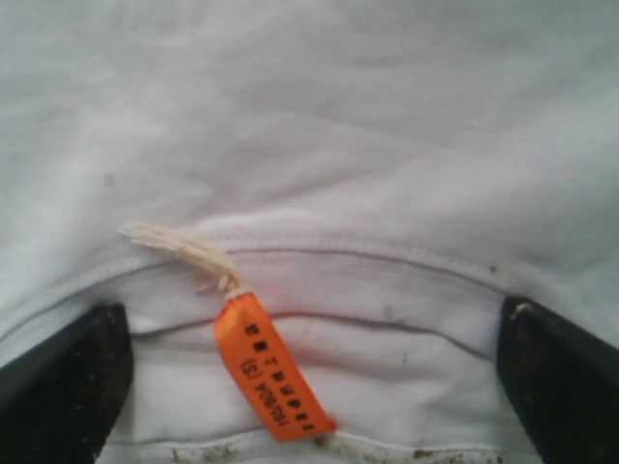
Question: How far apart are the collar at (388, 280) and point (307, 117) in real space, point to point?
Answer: 4.5 cm

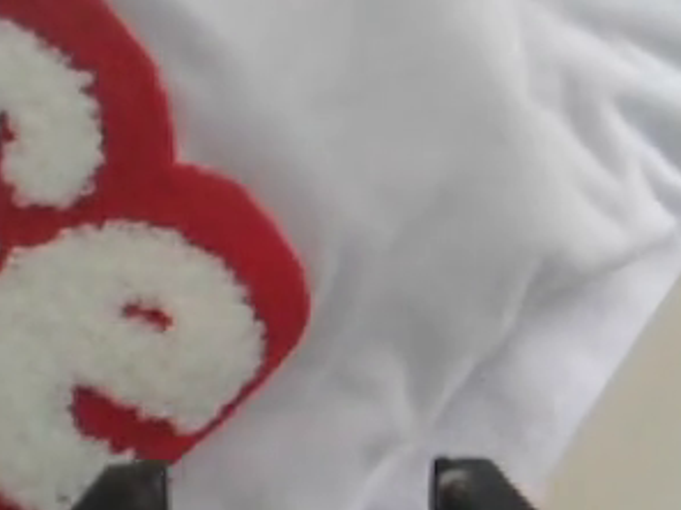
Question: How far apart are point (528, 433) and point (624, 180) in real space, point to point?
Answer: 5.8 cm

